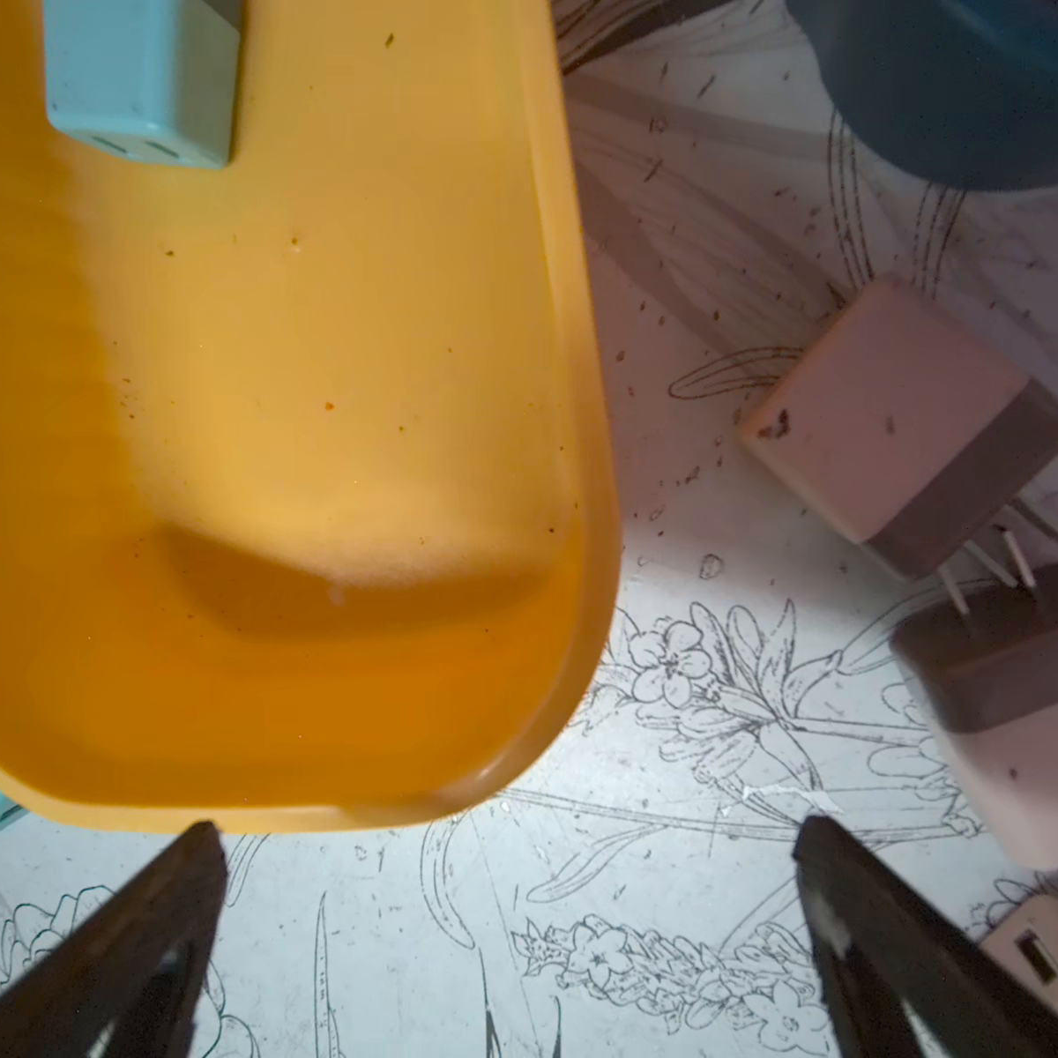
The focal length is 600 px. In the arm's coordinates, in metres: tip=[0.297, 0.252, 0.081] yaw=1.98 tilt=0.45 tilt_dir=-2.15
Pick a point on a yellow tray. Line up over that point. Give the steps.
Yellow tray: at (227, 446)
Going straight down, the gripper lands at: (582, 692)
Gap right in the picture ≈ -0.109 m
Gap up in the picture ≈ 0.063 m
Picture right, in the arm's axes = (cos(yaw), sin(yaw)) = (cos(1.98), sin(1.98)) = (-0.398, 0.917)
Picture up, in the arm's axes = (-sin(yaw), cos(yaw)) = (-0.917, -0.398)
Move = gap right × picture right + gap up × picture up = -0.109 × (-0.398, 0.917) + 0.063 × (-0.917, -0.398) = (-0.014, -0.125) m
Target = tip + move = (0.297, 0.252) + (-0.014, -0.125) = (0.283, 0.127) m
Distance to move = √((-0.014)² + (-0.125)²) = 0.126 m
Lined up already (within 0.02 m)? 0.126 ≥ 0.02, so no
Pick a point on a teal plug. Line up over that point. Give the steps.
Teal plug: at (145, 60)
Going straight down, the gripper lands at: (582, 692)
Gap right in the picture ≈ -0.105 m
Gap up in the picture ≈ 0.150 m
Picture right, in the arm's axes = (cos(yaw), sin(yaw)) = (cos(1.98), sin(1.98)) = (-0.398, 0.917)
Picture up, in the arm's axes = (-sin(yaw), cos(yaw)) = (-0.917, -0.398)
Move = gap right × picture right + gap up × picture up = -0.105 × (-0.398, 0.917) + 0.150 × (-0.917, -0.398) = (-0.096, -0.156) m
Target = tip + move = (0.297, 0.252) + (-0.096, -0.156) = (0.201, 0.096) m
Distance to move = √((-0.096)² + (-0.156)²) = 0.183 m
Lined up already (within 0.02 m)? 0.183 ≥ 0.02, so no
